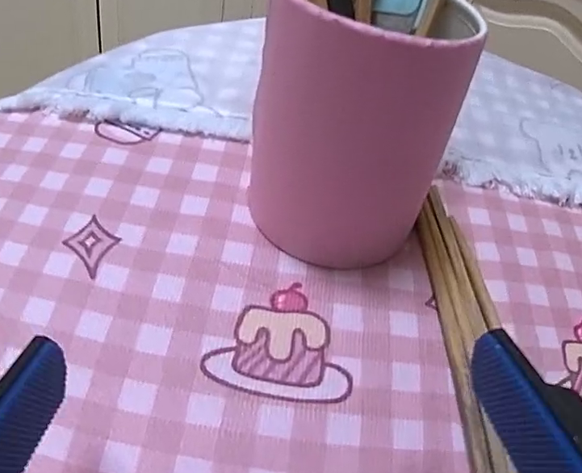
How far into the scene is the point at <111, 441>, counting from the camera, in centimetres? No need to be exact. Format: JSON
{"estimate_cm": 15}
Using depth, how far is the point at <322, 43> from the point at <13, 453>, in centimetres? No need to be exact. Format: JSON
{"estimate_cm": 14}
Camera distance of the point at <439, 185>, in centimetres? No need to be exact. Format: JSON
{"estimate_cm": 27}
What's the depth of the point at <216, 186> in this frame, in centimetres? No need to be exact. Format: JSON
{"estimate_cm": 24}
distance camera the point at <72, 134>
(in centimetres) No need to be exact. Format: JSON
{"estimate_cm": 25}
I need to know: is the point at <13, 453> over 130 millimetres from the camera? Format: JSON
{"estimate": false}
